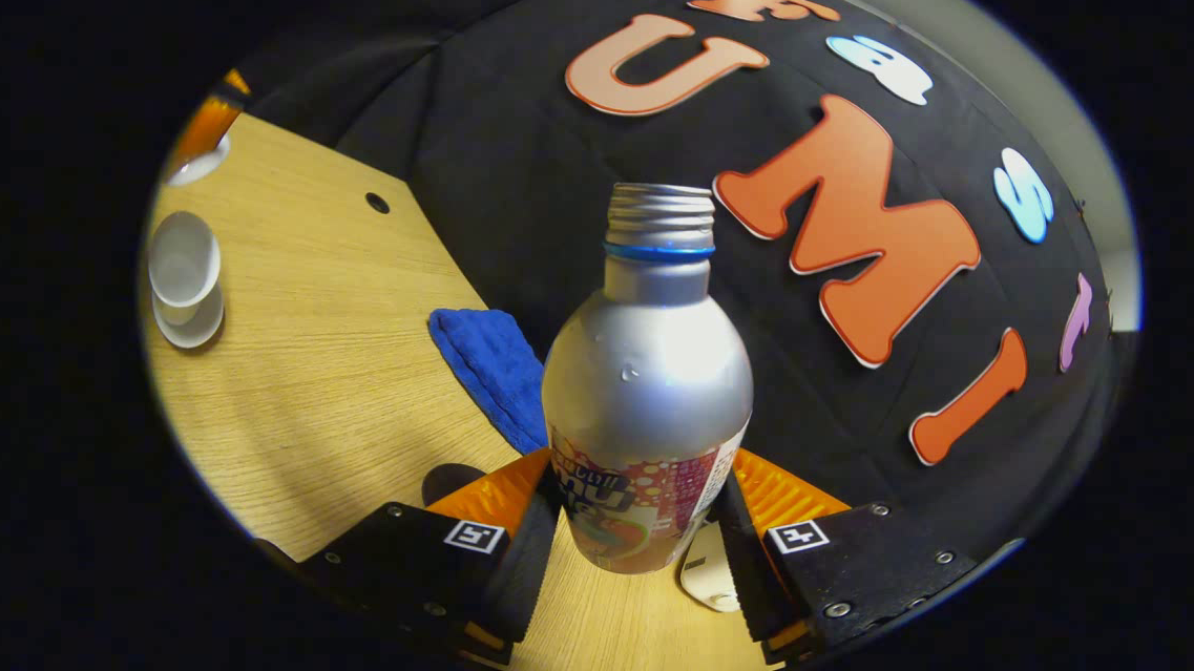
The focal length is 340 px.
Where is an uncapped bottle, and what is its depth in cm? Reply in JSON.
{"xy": [649, 388], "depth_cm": 7.6}
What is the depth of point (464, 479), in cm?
21.7
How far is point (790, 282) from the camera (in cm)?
41.0
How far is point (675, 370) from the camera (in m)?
0.077
